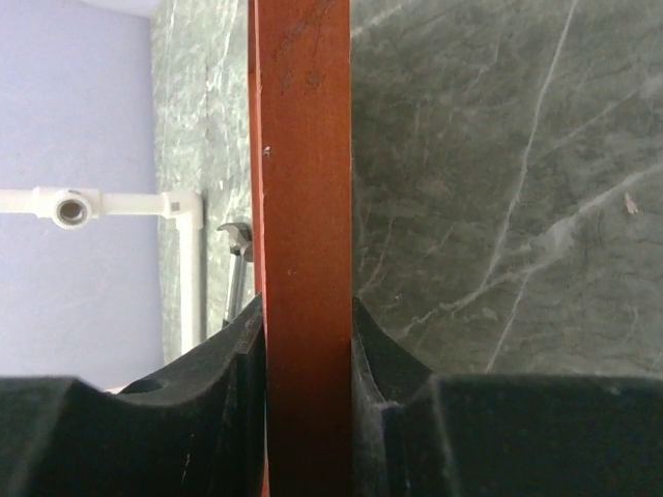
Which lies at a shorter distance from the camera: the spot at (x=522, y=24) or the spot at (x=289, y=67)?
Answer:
The spot at (x=289, y=67).
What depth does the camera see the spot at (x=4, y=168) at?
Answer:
697 millimeters.
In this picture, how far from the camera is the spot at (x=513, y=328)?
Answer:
218 millimeters.
